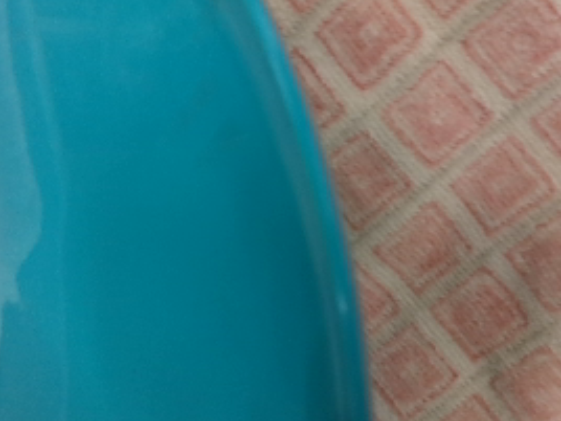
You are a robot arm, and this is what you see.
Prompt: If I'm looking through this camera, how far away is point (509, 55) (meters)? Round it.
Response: 0.13 meters.

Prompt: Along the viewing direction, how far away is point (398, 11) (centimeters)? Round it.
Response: 14 centimeters.

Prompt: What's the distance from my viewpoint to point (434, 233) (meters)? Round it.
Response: 0.15 meters.

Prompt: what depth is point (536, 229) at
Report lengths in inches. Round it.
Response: 5 inches.

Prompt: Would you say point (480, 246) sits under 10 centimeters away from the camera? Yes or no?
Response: No.

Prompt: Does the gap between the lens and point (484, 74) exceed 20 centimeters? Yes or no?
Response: No.

